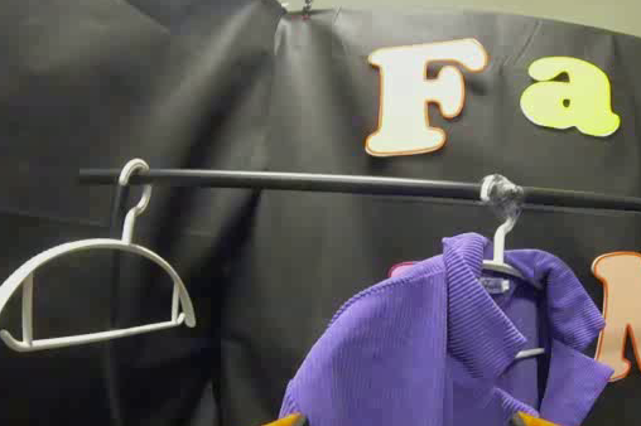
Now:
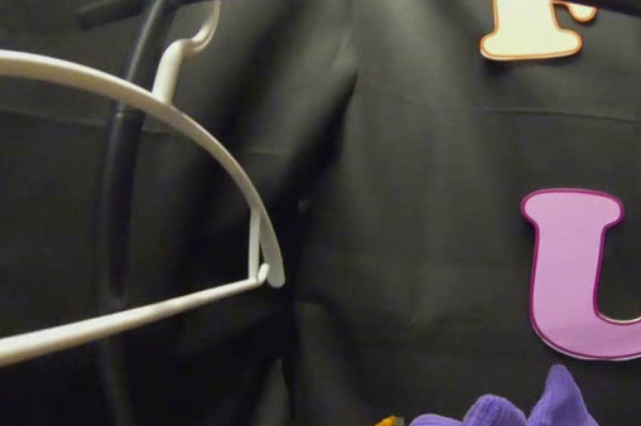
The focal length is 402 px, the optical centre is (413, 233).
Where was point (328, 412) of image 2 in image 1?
[246, 424]
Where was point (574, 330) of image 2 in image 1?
hidden
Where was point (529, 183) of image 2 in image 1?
[396, 257]
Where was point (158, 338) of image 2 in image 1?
[125, 358]
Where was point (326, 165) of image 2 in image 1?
[243, 242]
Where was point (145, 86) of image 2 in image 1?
[117, 236]
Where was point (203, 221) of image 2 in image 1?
[154, 284]
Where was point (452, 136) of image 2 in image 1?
[337, 219]
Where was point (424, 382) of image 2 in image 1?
hidden
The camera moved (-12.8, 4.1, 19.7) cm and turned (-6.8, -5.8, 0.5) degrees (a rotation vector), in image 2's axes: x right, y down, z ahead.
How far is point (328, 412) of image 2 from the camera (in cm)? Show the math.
Match in image 1: (246, 424)
Lens distortion: too large to triangulate
Depth by eye ≈ 53.8 cm
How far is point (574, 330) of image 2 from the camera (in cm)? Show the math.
Match in image 1: hidden, so can't triangulate
Depth by eye ≈ 53.2 cm
